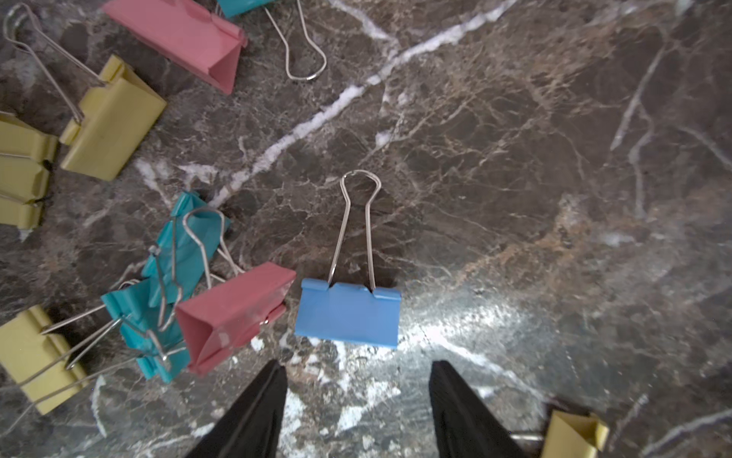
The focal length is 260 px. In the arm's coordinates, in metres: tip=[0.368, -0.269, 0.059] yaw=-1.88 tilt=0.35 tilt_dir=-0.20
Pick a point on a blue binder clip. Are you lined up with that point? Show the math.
Blue binder clip: at (348, 313)
Spot straight below the gripper: (360, 332)
Gap right in the picture ≈ -0.006 m
Gap up in the picture ≈ 0.008 m
Picture right, in the arm's axes = (cos(yaw), sin(yaw)) = (cos(-1.88), sin(-1.88)) = (-0.304, -0.953)
Picture up, in the arm's axes = (-sin(yaw), cos(yaw)) = (0.953, -0.304)
Move = gap right × picture right + gap up × picture up = -0.006 × (-0.304, -0.953) + 0.008 × (0.953, -0.304) = (0.009, 0.003) m
New position = tip + move = (0.368, -0.269) + (0.009, 0.003) = (0.377, -0.266) m
Length of the move = √(0.009² + 0.003²) = 0.009 m
Lined up (within 0.02 m)? 0.009 < 0.02, so yes
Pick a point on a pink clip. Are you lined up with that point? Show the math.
Pink clip: at (233, 318)
Spot straight below the gripper: (360, 332)
Gap right in the picture ≈ -0.049 m
Gap up in the picture ≈ 0.018 m
Picture right, in the arm's axes = (cos(yaw), sin(yaw)) = (cos(-1.88), sin(-1.88)) = (-0.304, -0.953)
Picture up, in the arm's axes = (-sin(yaw), cos(yaw)) = (0.953, -0.304)
Move = gap right × picture right + gap up × picture up = -0.049 × (-0.304, -0.953) + 0.018 × (0.953, -0.304) = (0.032, 0.041) m
New position = tip + move = (0.368, -0.269) + (0.032, 0.041) = (0.400, -0.228) m
Length of the move = √(0.032² + 0.041²) = 0.052 m
Lined up (within 0.02 m)? 0.052 ≥ 0.02, so no
